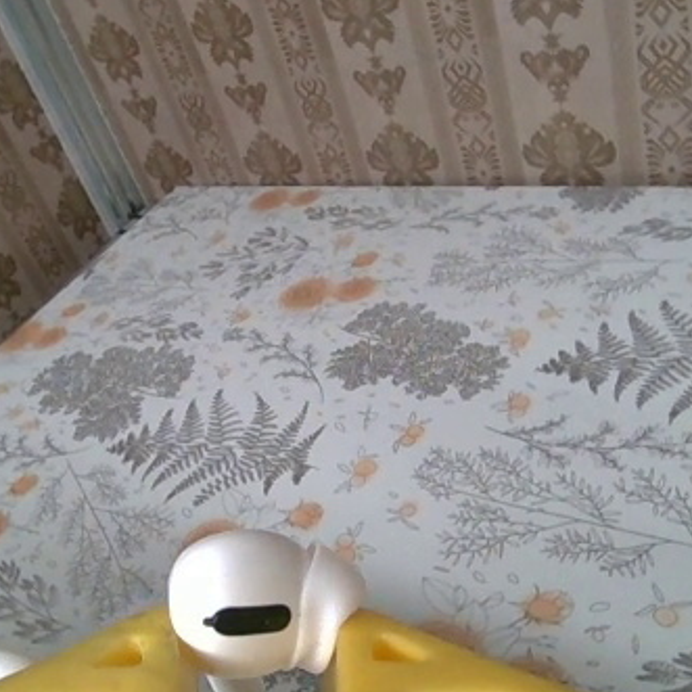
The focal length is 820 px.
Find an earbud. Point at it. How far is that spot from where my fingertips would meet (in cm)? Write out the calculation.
Where the fingertips would meet: at (256, 653), depth: about 9.3 cm
Earbud: at (262, 605), depth: about 8.1 cm
Forward = object depth - fingertip depth = 8.1 - 9.3 = -1.2 cm
Right of the fingertips: about 0.0 cm
Down from the fingertips: about -1.0 cm
Distance = sqrt(forward^2 + right^2 + down^2) = sqrt((-1.2)^2 + 0.0^2 + (-1.0)^2) = 1.6 cm
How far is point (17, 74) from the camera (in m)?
0.835
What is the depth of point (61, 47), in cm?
84.0
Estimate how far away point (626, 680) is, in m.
0.327
